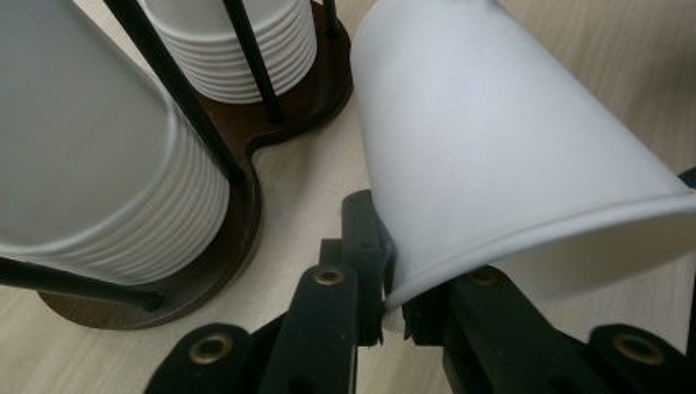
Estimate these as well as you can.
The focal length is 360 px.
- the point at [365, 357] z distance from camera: 148 millimeters.
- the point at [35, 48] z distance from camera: 79 millimeters.
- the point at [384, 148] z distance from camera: 99 millimeters.
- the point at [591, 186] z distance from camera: 63 millimeters.
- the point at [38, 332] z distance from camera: 160 millimeters.
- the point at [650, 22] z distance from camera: 212 millimeters.
